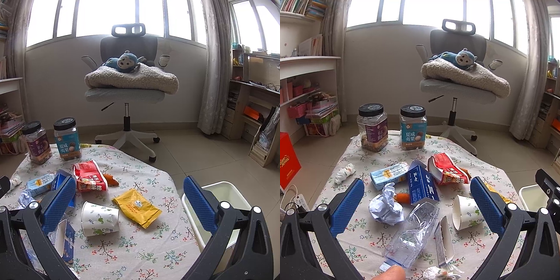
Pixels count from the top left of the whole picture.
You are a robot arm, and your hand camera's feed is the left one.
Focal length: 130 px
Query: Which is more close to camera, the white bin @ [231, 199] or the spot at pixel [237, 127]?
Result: the white bin @ [231, 199]
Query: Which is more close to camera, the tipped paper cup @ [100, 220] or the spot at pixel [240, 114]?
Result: the tipped paper cup @ [100, 220]
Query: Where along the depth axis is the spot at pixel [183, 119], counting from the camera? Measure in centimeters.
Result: That's 155.8 centimeters.
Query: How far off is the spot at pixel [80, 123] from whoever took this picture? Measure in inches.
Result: Somewhere near 51.9 inches.
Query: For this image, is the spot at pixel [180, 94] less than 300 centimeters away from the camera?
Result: yes
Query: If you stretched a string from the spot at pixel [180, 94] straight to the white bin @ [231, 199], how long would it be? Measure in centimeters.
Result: They're about 129.3 centimeters apart.
